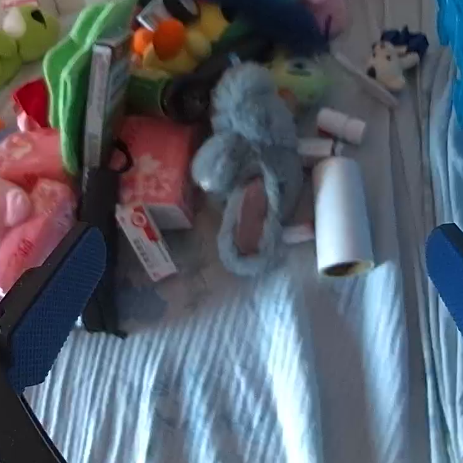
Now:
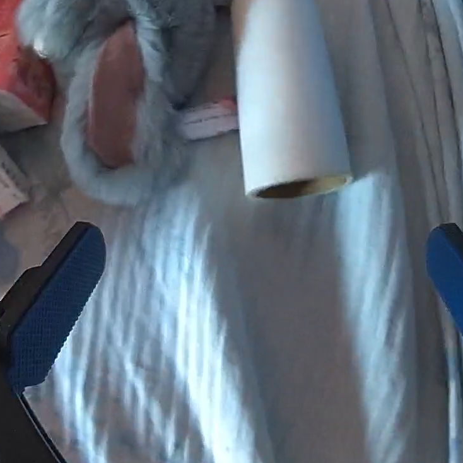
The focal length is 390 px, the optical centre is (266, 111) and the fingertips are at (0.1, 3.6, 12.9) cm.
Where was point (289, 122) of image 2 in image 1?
[343, 232]
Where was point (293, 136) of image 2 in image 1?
[344, 240]
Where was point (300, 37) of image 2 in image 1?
[350, 190]
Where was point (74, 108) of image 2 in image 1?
[228, 221]
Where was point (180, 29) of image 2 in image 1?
[286, 183]
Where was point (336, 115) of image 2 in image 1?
[367, 231]
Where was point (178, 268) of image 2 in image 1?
[275, 311]
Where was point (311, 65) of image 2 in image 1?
[355, 205]
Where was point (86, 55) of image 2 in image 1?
[234, 193]
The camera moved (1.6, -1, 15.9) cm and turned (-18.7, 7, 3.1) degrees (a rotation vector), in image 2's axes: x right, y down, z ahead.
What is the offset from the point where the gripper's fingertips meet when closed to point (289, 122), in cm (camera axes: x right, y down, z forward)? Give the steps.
In image 1: (343, 232)
Lens distortion: too large to triangulate
Depth ≈ 15.2 cm
Right of the camera = (x - centre x) · depth / focal length = (289 - 266) · 15.2 / 390 = 0.9 cm
Down from the camera = (y - centre y) · depth / focal length = (122 - 111) · 15.2 / 390 = 0.4 cm
Offset = (right, down, depth) - fingertips = (0.9, 0.4, 15.2) - (0.1, 3.6, 12.9) = (0.8, -3.2, 2.3) cm
Between the fingers? no
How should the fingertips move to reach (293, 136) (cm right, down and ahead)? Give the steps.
In image 1: (344, 240)
Lens distortion: too large to triangulate
Depth ≈ 15.0 cm
Right of the camera = (x - centre x) · depth / focal length = (293 - 266) · 15.0 / 390 = 1.0 cm
Down from the camera = (y - centre y) · depth / focal length = (136 - 111) · 15.0 / 390 = 1.0 cm
Offset = (right, down, depth) - fingertips = (1.0, 1.0, 15.0) - (0.1, 3.6, 12.9) = (0.9, -2.6, 2.1) cm
Between the fingers? no
